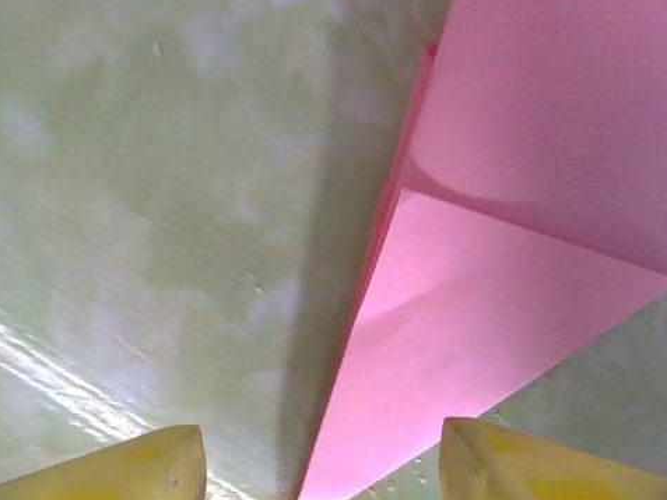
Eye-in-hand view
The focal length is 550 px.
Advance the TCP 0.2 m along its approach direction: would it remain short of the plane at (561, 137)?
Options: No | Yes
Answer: No
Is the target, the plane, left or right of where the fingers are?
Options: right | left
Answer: right
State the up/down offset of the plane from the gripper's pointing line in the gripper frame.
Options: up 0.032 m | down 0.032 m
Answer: up 0.032 m
